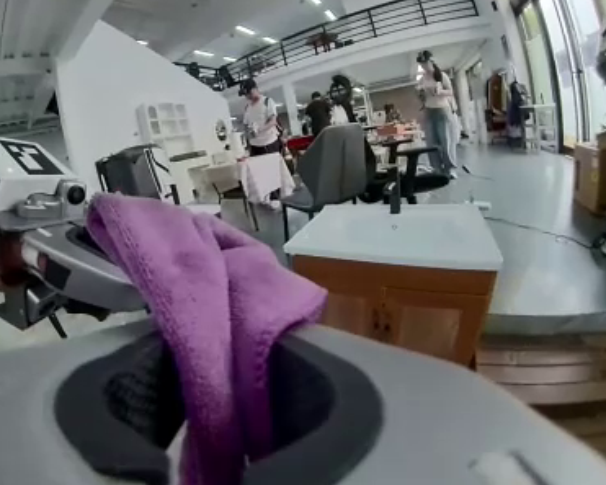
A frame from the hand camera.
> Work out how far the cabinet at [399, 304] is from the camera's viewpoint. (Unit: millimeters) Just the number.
787
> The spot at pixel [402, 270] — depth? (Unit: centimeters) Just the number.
73.3
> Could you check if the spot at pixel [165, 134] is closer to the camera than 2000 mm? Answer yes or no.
no
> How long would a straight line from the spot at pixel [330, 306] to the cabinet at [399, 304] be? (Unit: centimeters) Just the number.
22.8
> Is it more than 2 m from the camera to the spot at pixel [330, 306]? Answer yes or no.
no
